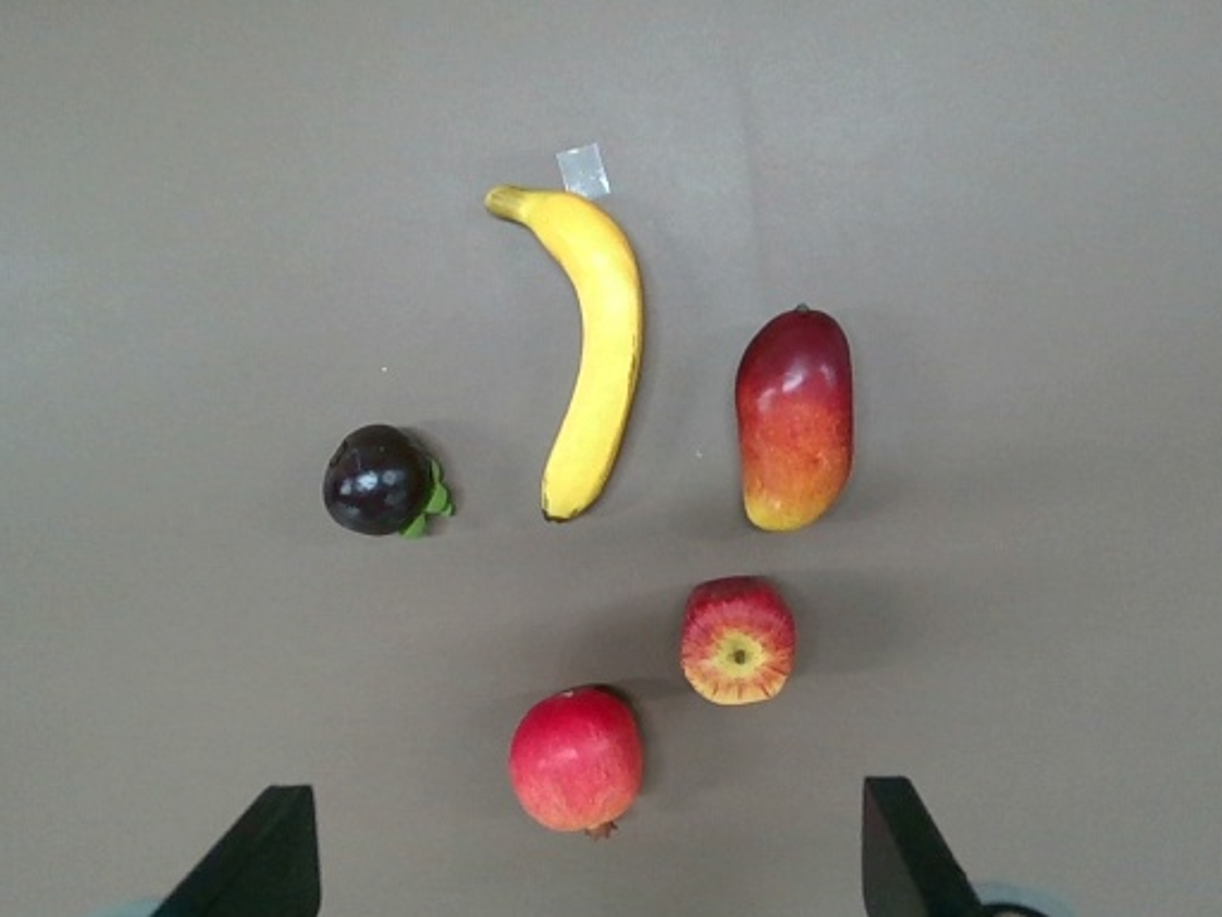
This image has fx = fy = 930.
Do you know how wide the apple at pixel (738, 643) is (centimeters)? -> About 6.2 cm, judging by the image.
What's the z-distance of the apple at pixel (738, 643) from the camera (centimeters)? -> Roughly 49.7 cm.
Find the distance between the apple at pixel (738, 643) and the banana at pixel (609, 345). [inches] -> Roughly 6.9 in in a straight line.
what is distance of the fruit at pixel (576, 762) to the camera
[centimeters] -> It's roughly 51.0 cm from the lens.
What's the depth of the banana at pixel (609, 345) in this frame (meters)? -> Depth: 0.500 m.
